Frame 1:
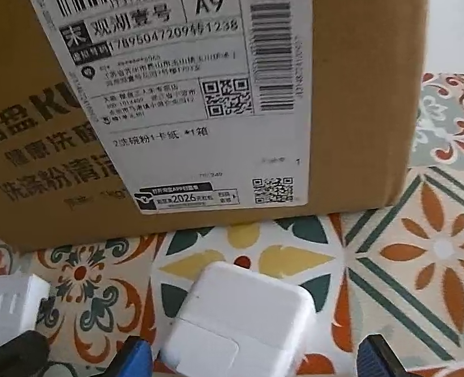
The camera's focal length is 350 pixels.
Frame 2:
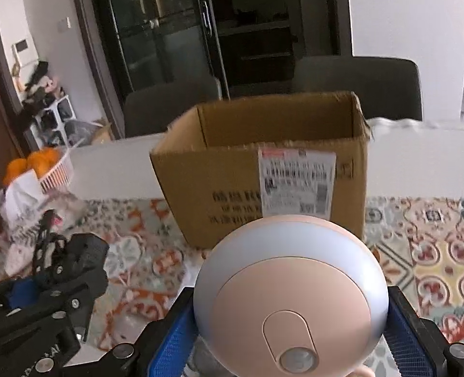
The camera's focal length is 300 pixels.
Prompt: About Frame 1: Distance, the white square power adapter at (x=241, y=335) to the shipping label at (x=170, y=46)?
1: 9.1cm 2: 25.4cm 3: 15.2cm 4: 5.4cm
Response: 1: 9.1cm

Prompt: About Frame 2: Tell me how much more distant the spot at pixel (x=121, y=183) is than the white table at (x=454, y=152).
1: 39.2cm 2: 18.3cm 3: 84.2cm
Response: 2: 18.3cm

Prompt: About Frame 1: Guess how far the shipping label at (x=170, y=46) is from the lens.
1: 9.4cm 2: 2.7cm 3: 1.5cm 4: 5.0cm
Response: 1: 9.4cm

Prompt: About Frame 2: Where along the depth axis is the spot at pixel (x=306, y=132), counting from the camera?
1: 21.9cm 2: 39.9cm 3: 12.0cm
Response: 2: 39.9cm

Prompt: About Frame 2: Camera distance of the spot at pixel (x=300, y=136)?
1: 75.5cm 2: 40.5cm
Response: 2: 40.5cm

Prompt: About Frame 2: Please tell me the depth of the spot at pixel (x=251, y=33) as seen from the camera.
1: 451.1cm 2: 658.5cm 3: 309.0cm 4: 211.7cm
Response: 3: 309.0cm

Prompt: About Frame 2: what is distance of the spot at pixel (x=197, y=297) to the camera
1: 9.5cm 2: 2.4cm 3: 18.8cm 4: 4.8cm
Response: 1: 9.5cm

